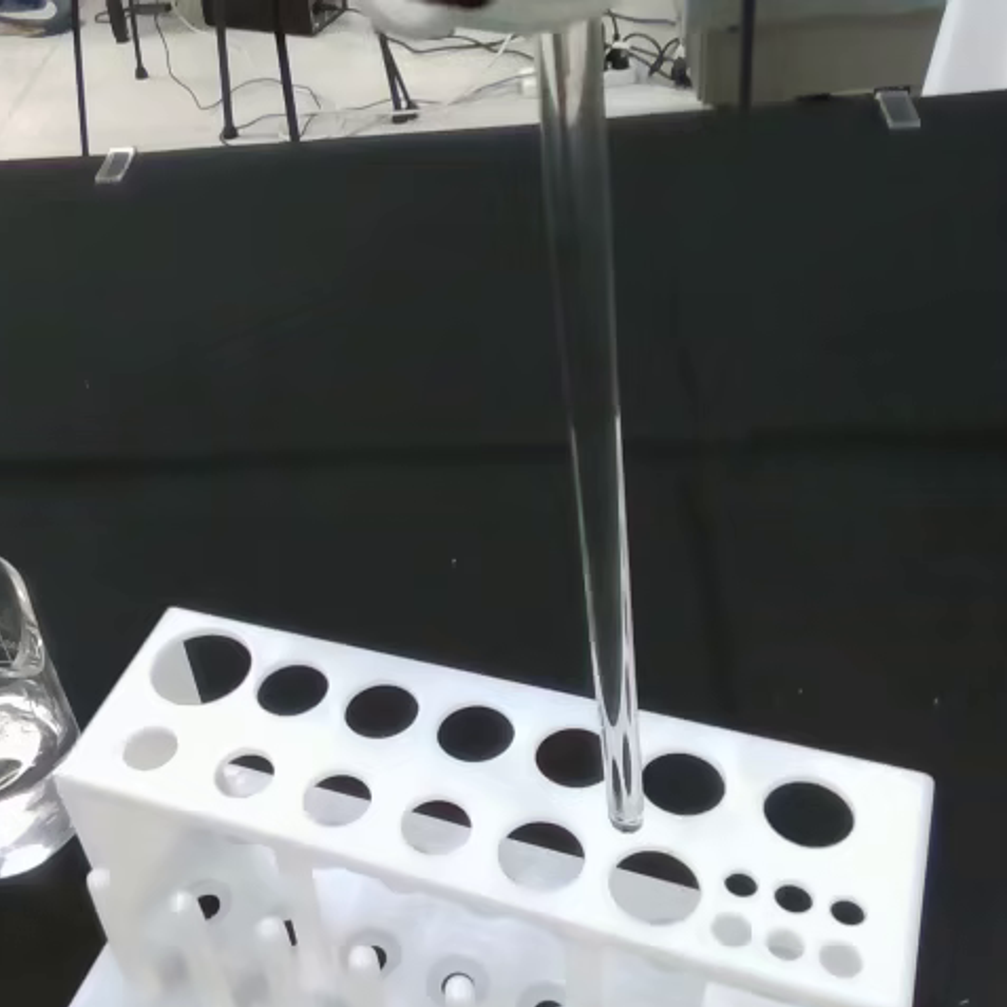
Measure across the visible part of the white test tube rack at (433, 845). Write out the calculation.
Actual size ≈ 23.5 cm
Opposite edges: (70, 811), (929, 811)
Size in the image = 929 − 70 = 859 px
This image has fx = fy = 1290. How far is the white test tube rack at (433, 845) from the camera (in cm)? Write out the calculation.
Depth = focal length × actual size / size in the image = 1290 × 23.5 / 859 = 35.3 cm
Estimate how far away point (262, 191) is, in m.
0.825
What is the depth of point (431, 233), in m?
0.760
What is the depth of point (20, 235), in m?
0.813
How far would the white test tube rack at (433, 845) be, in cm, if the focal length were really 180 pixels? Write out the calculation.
Depth = focal length × actual size / size in the image = 180 × 23.5 / 859 = 4.9 cm
